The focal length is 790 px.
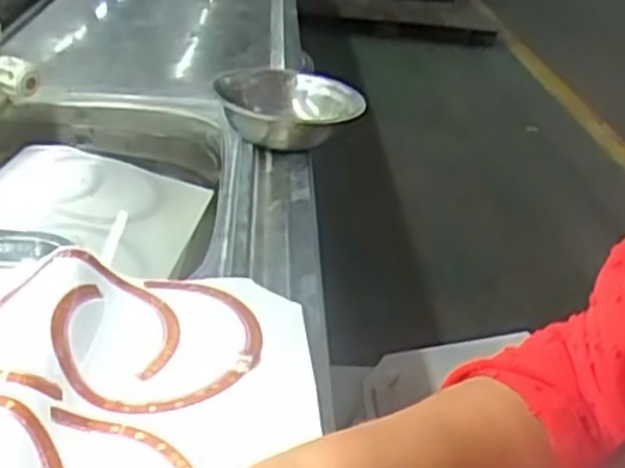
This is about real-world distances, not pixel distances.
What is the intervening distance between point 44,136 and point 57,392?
644mm

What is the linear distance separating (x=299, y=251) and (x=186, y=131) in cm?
38.1

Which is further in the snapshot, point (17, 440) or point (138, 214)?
point (138, 214)

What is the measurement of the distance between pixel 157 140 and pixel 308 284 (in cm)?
45.6

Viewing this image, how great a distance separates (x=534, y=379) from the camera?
347 mm

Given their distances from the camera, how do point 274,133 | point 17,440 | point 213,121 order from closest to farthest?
point 17,440
point 274,133
point 213,121

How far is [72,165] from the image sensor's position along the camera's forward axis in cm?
85.7

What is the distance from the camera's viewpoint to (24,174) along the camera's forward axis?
0.79 metres

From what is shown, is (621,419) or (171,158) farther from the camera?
(171,158)

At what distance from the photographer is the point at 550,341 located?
1.213 feet

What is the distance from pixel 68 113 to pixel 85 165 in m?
0.16

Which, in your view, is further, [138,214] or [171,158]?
[171,158]

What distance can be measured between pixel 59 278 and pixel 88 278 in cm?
2.0

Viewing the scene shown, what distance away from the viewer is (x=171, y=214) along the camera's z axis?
2.639 feet

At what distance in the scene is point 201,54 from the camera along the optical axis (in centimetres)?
106.8

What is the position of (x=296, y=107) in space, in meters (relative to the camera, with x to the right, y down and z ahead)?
(-0.018, -0.143, 0.900)

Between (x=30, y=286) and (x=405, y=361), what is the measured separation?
2.458ft

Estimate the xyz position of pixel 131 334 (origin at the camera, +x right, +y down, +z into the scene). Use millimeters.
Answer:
(-126, 70, 549)

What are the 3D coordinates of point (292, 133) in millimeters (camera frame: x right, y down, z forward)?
(-20, -104, 816)

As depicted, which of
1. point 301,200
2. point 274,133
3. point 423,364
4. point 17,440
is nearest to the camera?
point 17,440

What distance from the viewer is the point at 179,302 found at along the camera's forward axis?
58.4cm

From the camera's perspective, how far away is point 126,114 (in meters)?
0.98

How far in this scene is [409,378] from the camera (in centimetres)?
119.1
